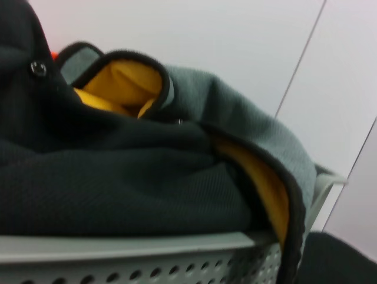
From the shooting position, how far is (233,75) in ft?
1.649

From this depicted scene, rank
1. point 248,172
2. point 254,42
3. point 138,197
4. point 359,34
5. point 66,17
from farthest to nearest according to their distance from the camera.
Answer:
point 359,34, point 254,42, point 66,17, point 248,172, point 138,197

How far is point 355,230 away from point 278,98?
42.5 cm

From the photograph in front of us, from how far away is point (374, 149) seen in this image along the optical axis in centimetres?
80.6

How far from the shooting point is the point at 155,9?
40.8cm

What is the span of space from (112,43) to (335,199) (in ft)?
2.164

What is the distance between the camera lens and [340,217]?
83.3cm

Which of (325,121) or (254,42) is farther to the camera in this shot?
(325,121)

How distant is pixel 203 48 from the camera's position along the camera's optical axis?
0.460m

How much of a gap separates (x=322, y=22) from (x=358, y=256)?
1.550ft

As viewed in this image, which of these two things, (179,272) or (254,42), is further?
(254,42)

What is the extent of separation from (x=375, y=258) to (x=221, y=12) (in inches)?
25.24

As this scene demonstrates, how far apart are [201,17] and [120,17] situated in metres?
0.106

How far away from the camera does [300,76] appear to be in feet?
1.922

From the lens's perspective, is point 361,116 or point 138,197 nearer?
point 138,197

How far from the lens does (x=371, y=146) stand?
2.653 ft

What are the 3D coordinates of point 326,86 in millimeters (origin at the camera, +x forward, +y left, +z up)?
(645, -253, 101)

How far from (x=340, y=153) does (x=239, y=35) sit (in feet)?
1.375

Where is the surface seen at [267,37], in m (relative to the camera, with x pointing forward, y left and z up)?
(0.515, -0.119, 0.151)

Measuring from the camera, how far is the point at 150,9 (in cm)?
40.5

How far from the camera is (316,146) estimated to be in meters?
0.697

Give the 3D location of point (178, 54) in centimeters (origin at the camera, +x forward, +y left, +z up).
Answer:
(44.4, 0.7, 10.9)

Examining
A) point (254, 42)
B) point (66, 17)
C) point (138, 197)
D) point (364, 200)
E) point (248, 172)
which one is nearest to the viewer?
point (138, 197)
